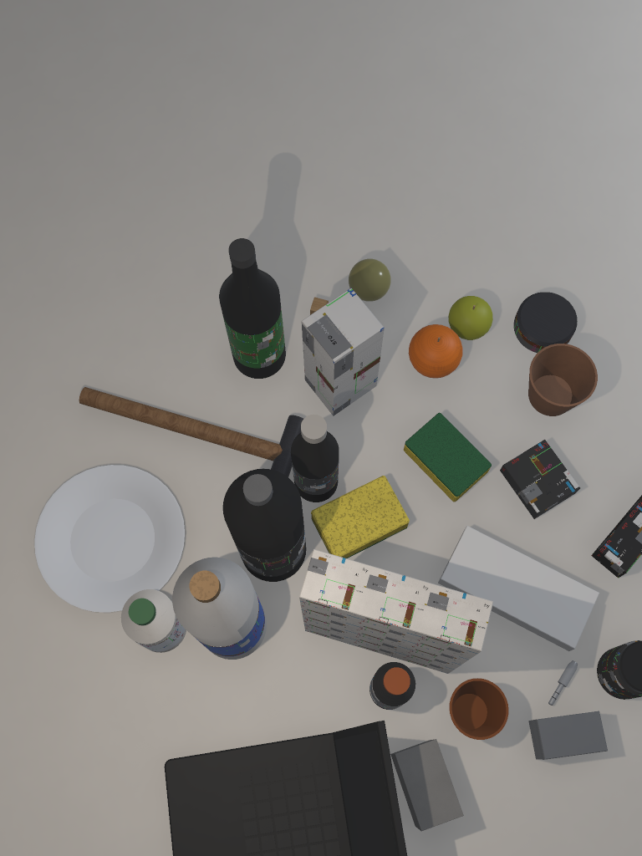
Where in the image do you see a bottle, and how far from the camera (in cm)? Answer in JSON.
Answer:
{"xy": [392, 685], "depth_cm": 108.8}

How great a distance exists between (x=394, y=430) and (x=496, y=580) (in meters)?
0.25

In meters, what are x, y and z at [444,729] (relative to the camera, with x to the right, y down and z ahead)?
(0.155, 0.380, 1.212)

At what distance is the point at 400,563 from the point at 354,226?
51.3 cm

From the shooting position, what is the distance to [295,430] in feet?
4.31

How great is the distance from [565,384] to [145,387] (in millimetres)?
594

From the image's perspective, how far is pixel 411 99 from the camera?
1.52m

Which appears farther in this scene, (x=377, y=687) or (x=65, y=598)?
(x=65, y=598)

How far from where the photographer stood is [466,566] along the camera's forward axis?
4.088ft

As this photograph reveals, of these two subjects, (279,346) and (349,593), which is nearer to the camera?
(349,593)

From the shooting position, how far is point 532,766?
1.20 meters

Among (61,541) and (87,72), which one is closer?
(61,541)

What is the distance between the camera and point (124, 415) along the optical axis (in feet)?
4.37

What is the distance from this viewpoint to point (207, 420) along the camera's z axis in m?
1.35

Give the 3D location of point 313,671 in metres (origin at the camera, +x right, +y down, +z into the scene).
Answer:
(-0.010, 0.313, 1.236)

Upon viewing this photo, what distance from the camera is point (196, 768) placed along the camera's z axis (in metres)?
1.19

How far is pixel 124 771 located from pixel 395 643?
1.277 ft

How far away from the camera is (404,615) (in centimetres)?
97.6
